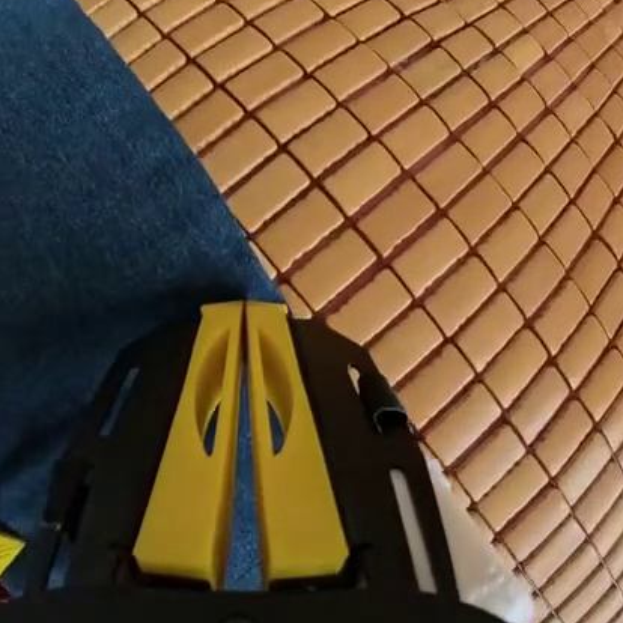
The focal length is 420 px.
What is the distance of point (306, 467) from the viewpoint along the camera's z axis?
0.074m

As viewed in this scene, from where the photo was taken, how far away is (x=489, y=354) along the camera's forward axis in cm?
21.3

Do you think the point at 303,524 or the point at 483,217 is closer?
the point at 303,524

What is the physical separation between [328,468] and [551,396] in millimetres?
196

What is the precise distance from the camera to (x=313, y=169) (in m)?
0.209

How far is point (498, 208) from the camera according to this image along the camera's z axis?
22.5 cm

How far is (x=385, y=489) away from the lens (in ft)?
0.234

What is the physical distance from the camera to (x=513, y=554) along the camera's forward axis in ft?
0.666

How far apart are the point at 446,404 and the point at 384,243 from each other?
8.6cm

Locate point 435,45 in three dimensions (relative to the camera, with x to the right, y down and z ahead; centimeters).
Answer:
(8.3, -16.6, 23.4)

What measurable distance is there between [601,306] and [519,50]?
178 mm

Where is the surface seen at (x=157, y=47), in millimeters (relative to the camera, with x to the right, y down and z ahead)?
(-85, -154, 206)

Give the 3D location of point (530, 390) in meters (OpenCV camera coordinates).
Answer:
(0.121, 0.042, 0.215)

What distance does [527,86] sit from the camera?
243 mm

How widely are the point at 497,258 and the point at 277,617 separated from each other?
215mm

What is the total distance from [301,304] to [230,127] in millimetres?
100

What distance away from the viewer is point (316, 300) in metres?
0.202

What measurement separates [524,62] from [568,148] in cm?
6.6

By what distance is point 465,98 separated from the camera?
9.12 inches

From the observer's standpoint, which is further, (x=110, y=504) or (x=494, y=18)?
(x=494, y=18)
